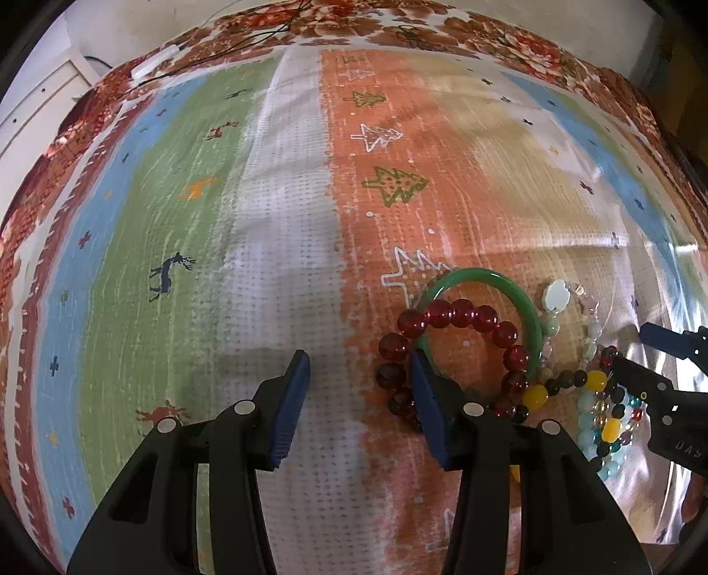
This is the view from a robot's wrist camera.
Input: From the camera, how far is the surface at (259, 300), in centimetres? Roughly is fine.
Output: 13 centimetres.
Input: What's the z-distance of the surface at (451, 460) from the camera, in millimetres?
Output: 61 millimetres.
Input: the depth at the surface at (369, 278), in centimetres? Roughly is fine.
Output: 14 centimetres.
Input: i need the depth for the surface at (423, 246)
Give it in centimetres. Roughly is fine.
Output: 15 centimetres.
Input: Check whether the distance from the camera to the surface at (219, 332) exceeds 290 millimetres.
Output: Nope.
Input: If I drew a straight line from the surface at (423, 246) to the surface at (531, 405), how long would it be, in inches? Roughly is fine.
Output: 4 inches.
